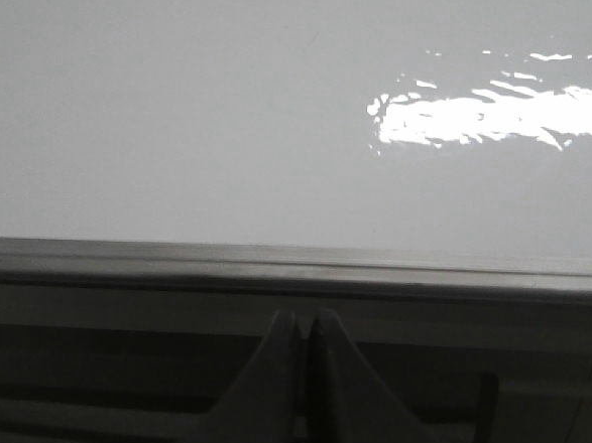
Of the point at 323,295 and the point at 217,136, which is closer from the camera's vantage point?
the point at 323,295

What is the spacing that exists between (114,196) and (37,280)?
0.194 feet

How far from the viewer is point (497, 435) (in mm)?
372

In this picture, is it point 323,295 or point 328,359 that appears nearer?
point 328,359

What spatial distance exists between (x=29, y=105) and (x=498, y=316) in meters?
0.294

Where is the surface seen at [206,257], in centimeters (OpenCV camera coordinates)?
(-4.8, 1.9, 26.9)

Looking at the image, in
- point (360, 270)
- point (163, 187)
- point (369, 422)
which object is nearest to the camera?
point (369, 422)

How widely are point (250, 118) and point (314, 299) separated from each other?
110 millimetres

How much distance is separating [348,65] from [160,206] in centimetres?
13.4

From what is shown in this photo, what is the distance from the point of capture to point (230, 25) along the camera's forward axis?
0.985ft

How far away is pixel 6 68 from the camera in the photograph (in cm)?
31.2

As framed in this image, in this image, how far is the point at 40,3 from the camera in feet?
1.048

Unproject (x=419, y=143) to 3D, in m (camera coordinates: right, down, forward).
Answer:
(0.067, -0.043, 0.270)

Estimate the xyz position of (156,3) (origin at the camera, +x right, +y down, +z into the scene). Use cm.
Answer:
(-8.7, -13.6, 30.9)

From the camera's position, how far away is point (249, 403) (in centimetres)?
7.6

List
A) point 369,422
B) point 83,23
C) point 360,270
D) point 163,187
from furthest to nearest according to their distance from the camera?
point 83,23 > point 163,187 > point 360,270 > point 369,422

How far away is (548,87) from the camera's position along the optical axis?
267 millimetres

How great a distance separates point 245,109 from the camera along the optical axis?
0.288 m

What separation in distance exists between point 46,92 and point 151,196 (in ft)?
0.323

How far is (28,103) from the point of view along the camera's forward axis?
12.02 inches

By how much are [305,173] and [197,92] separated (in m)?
0.083

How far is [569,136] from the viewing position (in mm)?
260
